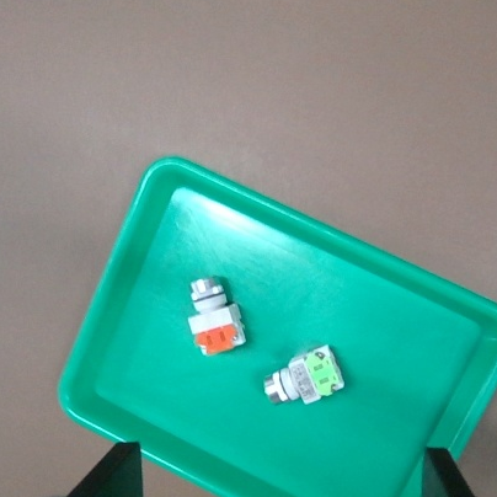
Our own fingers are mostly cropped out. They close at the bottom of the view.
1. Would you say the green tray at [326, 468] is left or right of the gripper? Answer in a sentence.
That's right.
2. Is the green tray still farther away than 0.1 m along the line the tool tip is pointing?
yes
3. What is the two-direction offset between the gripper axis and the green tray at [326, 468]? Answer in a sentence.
The gripper should go 0.022 m right and 0.116 m down.
